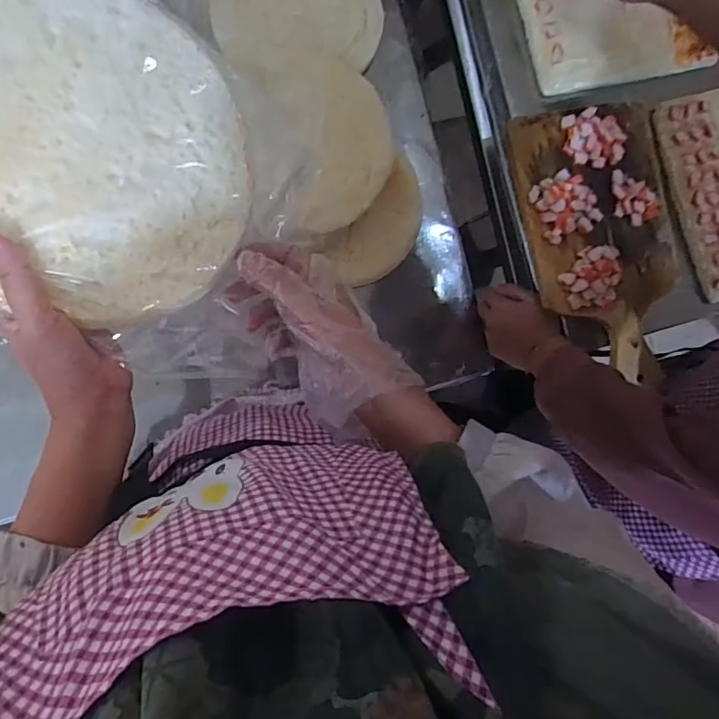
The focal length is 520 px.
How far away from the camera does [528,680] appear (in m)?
0.186

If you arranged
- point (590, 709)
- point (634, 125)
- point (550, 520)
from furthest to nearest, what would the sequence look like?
point (634, 125), point (550, 520), point (590, 709)

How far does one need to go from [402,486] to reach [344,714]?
0.128 m

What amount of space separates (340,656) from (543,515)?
0.243m

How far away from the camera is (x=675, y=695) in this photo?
18.2 cm

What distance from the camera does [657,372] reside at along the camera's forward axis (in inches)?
24.18

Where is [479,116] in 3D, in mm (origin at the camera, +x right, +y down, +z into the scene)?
(148, -299, 641)

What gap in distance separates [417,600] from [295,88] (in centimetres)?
59.2

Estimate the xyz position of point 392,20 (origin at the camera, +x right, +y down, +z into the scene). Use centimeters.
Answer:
(4.1, -42.7, 65.5)

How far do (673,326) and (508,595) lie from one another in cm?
60.3

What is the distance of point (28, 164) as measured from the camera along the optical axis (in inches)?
12.09

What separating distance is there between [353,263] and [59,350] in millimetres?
381

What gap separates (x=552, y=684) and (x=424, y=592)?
5.4 centimetres

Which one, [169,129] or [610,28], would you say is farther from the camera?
[610,28]

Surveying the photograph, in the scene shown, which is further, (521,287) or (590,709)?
(521,287)

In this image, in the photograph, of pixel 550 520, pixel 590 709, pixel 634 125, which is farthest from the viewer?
pixel 634 125

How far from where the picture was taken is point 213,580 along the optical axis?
0.666ft

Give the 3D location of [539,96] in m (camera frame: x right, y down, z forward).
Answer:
(0.210, -0.307, 0.608)

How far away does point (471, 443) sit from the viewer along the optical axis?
0.387 m

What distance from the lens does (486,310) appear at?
25.33 inches

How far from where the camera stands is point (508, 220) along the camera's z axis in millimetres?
630

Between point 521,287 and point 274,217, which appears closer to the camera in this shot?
point 274,217

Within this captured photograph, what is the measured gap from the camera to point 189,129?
337 millimetres
